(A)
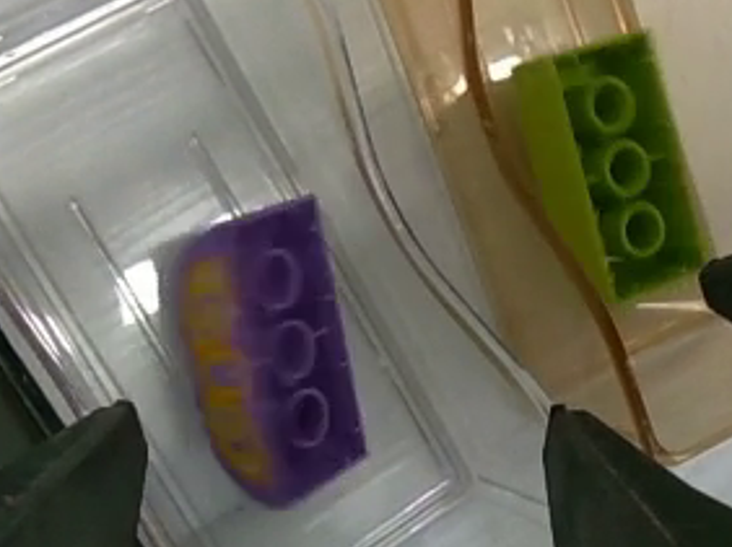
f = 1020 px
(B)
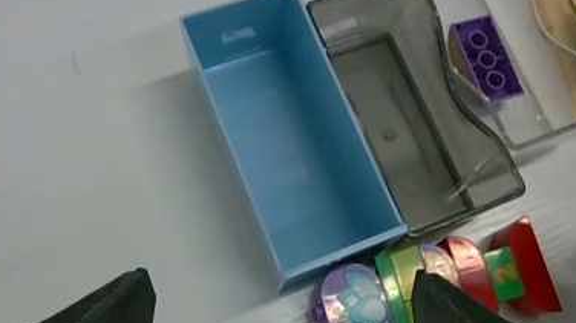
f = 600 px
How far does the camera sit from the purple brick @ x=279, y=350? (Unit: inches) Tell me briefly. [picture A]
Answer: The purple brick @ x=279, y=350 sits about 8.8 in away.
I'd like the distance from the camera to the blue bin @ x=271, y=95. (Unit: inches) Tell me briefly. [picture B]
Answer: It's 16.4 in away.
